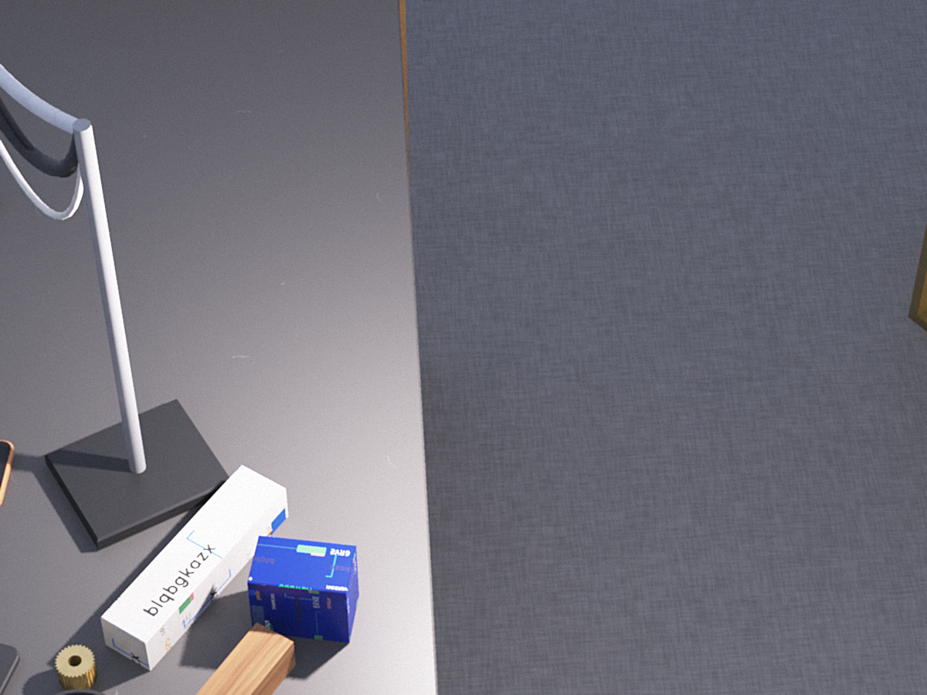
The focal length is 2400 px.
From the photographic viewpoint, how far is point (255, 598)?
75.19 inches

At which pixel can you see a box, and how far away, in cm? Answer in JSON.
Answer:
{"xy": [194, 567], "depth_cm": 194.2}

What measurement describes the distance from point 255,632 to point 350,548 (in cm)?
10.0

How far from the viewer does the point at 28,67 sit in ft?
7.896

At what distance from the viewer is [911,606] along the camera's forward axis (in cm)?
292.7

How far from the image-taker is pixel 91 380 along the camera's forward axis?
2.129 meters

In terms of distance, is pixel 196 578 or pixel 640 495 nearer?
pixel 196 578

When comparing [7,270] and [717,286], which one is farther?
[717,286]

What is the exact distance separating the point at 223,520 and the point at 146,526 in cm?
7.9

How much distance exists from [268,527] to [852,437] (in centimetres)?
129.1

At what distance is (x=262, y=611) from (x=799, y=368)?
1.413 metres

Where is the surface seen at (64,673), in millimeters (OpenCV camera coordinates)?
(-315, 258, 1894)

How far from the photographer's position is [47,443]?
2080 mm

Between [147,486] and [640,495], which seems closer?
[147,486]

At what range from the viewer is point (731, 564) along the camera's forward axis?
9.745 feet

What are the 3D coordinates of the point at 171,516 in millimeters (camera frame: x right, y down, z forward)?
(-246, 142, 2022)

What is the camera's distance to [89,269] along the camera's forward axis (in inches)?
87.37

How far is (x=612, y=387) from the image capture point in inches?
124.56
